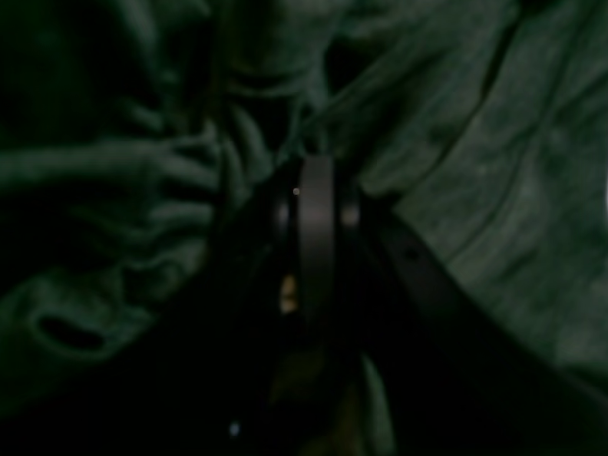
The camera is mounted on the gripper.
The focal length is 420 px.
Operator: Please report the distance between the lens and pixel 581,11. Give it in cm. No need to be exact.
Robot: Somewhere near 14 centimetres.
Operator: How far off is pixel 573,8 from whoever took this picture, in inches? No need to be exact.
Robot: That's 5 inches.
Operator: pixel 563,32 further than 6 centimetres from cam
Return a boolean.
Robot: true
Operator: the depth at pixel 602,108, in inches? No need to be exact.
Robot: Roughly 6 inches from the viewpoint.
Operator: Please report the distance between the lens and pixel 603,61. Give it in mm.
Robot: Maybe 139 millimetres.
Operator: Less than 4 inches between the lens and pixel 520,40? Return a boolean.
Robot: false
